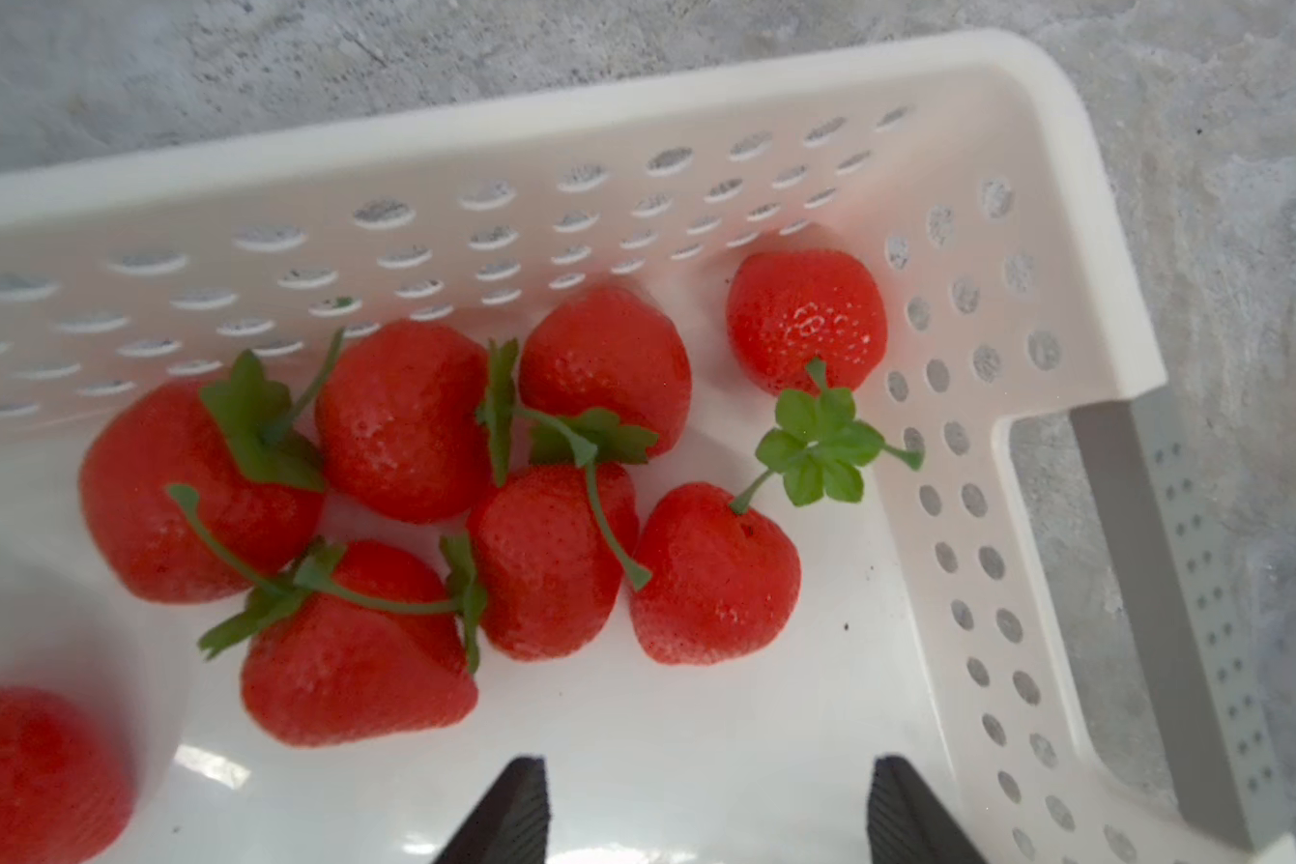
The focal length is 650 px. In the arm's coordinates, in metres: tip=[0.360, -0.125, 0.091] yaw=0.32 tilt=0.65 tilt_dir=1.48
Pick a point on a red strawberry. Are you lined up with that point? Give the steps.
Red strawberry: at (716, 602)
Going straight down, the gripper lands at: (625, 661)
Error right in the image ≈ 0.013 m
Error up in the image ≈ 0.018 m
Image right, in the arm's axes = (cos(yaw), sin(yaw)) = (cos(0.32), sin(0.32)) = (0.949, 0.315)
Image up, in the arm's axes = (-sin(yaw), cos(yaw)) = (-0.315, 0.949)
Move = error right × image right + error up × image up = 0.013 × (0.949, 0.315) + 0.018 × (-0.315, 0.949) = (0.007, 0.021) m
New position = tip + move = (0.360, -0.125) + (0.007, 0.021) = (0.367, -0.104) m
Length of the move = √(0.007² + 0.021²) = 0.022 m
Lined up (within 0.02 m)? 0.022 ≥ 0.02, so no
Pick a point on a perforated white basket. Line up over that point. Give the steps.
Perforated white basket: at (14, 300)
Going straight down, the gripper lands at: (625, 661)
Error right in the image ≈ -0.095 m
Error up in the image ≈ 0.064 m
Image right, in the arm's axes = (cos(yaw), sin(yaw)) = (cos(0.32), sin(0.32)) = (0.949, 0.315)
Image up, in the arm's axes = (-sin(yaw), cos(yaw)) = (-0.315, 0.949)
Move = error right × image right + error up × image up = -0.095 × (0.949, 0.315) + 0.064 × (-0.315, 0.949) = (-0.110, 0.031) m
New position = tip + move = (0.360, -0.125) + (-0.110, 0.031) = (0.250, -0.094) m
Length of the move = √((-0.110)² + 0.031²) = 0.114 m
Lined up already (within 0.02 m)? 0.114 ≥ 0.02, so no
